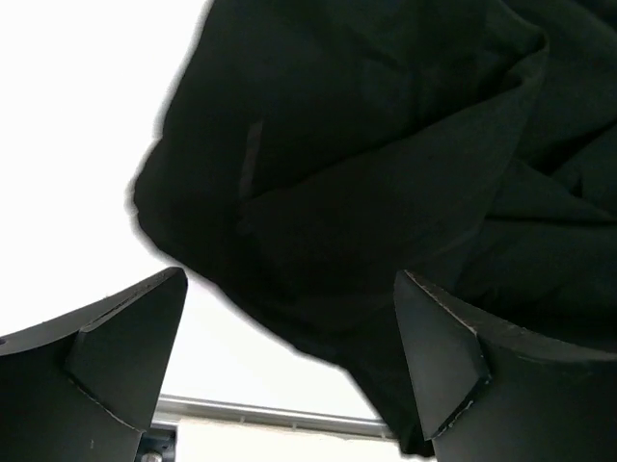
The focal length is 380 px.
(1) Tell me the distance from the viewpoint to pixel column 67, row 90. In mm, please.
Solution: 217
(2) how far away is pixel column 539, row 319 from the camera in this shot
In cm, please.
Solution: 24.1
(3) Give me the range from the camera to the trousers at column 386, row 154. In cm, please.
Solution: 19.3
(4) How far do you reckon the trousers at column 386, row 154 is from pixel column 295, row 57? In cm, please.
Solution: 6.8
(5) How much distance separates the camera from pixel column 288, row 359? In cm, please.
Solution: 32.6
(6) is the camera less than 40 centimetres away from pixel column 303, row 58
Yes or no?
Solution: Yes.
